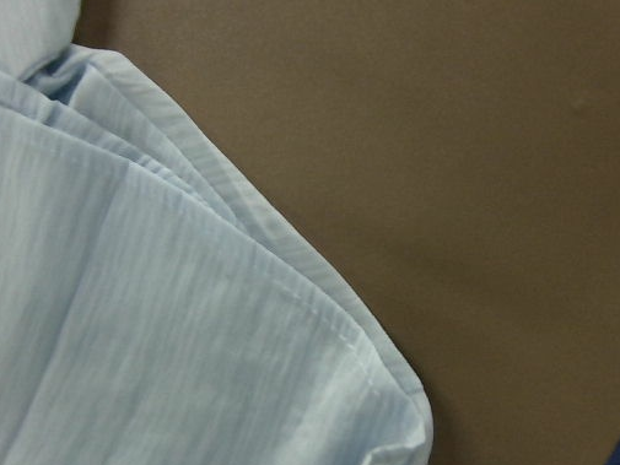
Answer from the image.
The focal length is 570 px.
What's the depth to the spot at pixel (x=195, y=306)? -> ~18.0cm
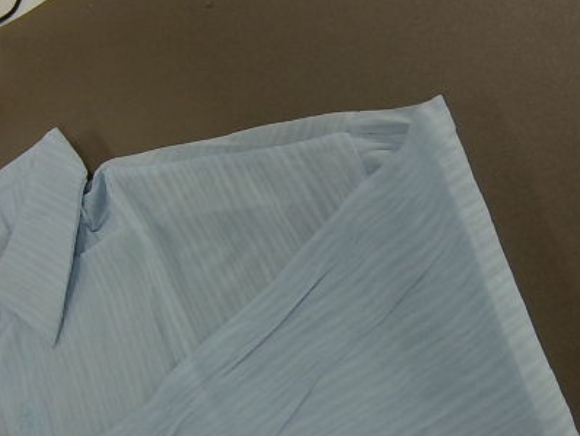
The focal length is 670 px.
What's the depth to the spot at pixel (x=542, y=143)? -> ~28.6cm
